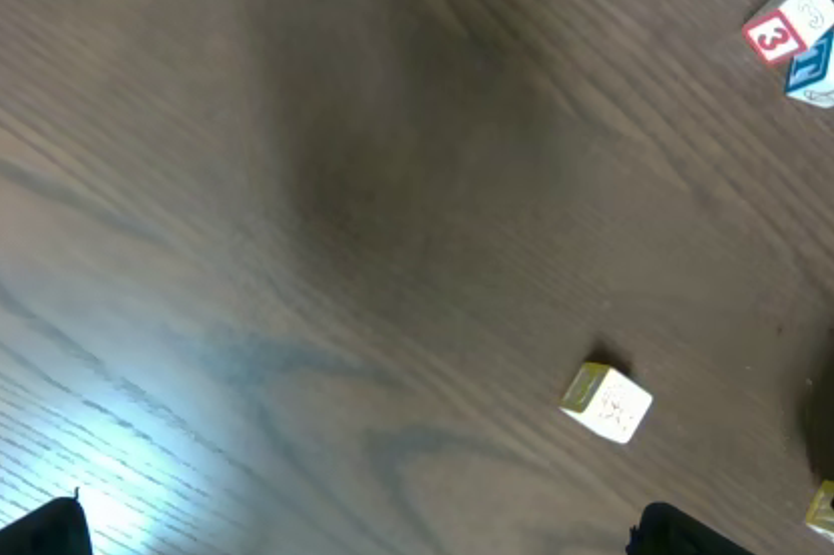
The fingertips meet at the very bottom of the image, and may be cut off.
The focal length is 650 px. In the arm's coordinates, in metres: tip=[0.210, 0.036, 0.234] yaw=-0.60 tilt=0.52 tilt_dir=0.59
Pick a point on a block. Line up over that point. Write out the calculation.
Block: pixel (790, 23)
Where the gripper would land: (261, 381)
Error right in the image ≈ 0.290 m
Error up in the image ≈ 0.202 m
Image right, in the arm's axes = (cos(yaw), sin(yaw)) = (cos(-0.60), sin(-0.60)) = (0.825, -0.565)
Image up, in the arm's axes = (-sin(yaw), cos(yaw)) = (0.565, 0.825)
Move = error right × image right + error up × image up = 0.290 × (0.825, -0.565) + 0.202 × (0.565, 0.825) = (0.353, 0.003) m
Target = tip + move = (0.210, 0.036) + (0.353, 0.003) = (0.563, 0.039) m
Length of the move = √(0.353² + 0.003²) = 0.353 m
Lined up to begin with (within 0.02 m)? 0.353 ≥ 0.02, so no
